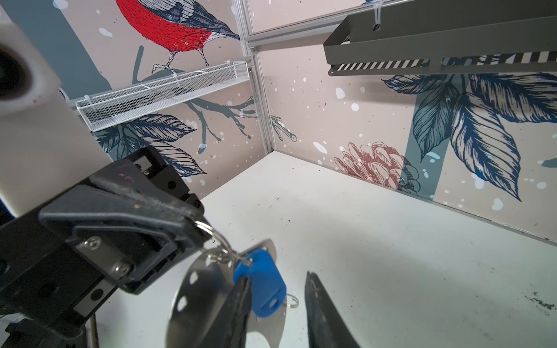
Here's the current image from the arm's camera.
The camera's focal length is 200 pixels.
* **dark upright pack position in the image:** dark upright pack not found
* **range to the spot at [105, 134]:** 0.531 m
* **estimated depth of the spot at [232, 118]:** 0.784 m
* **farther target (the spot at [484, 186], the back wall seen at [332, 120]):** the back wall seen at [332, 120]
